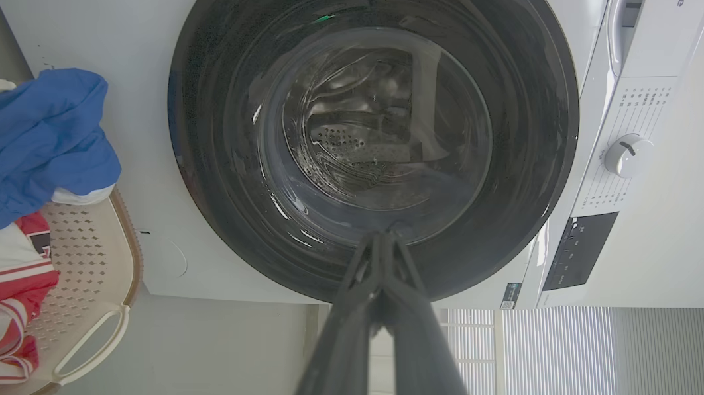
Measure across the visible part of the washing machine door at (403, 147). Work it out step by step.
True size ≈ 49.6 cm
Opposite edges: (174, 147), (575, 147)
Size in pixels = 575 - 174 = 401 px
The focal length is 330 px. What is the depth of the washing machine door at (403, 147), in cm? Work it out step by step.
Depth = focal length · true size / size in pixels = 330 · 49.6 / 401 = 40.8 cm
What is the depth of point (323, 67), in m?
0.412
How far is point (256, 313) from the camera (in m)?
1.191
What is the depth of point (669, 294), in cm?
62.8
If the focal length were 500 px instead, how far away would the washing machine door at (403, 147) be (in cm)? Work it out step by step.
Depth = focal length · true size / size in pixels = 500 · 49.6 / 401 = 61.8 cm
